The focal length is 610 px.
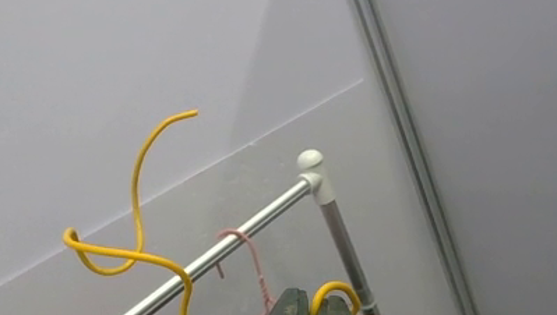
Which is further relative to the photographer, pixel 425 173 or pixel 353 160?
pixel 425 173

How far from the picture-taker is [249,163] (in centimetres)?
88.2

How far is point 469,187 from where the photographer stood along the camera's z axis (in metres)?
1.034

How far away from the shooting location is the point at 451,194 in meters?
1.070

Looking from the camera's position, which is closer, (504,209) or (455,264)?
(504,209)

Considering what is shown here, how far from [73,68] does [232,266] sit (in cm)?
32.7

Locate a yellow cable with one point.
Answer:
[317, 300]

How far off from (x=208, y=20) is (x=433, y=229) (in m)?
0.557

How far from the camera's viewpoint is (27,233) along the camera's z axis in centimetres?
68.9

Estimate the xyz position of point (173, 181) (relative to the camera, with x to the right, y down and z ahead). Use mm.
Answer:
(-136, 34, 805)

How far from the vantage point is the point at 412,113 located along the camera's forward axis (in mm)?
1062

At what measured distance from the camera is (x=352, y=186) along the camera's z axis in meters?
1.001

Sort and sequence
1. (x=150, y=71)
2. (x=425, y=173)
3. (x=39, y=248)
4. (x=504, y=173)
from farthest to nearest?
(x=425, y=173), (x=504, y=173), (x=150, y=71), (x=39, y=248)

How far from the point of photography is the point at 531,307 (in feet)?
3.401

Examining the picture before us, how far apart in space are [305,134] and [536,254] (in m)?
0.445

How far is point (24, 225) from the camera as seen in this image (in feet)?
2.259

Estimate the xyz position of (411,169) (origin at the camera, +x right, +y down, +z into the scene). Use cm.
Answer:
(24.3, 2.3, 109.0)
